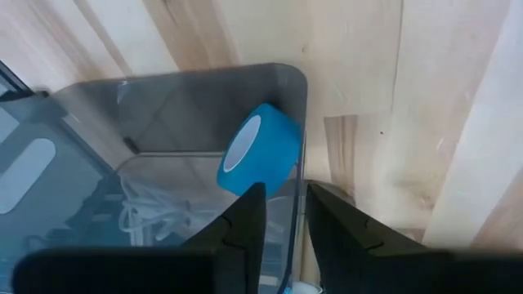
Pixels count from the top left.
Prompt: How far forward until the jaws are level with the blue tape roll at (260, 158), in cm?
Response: 4.5 centimetres.

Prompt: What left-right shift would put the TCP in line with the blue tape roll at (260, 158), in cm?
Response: Should be 1.2 centimetres left.

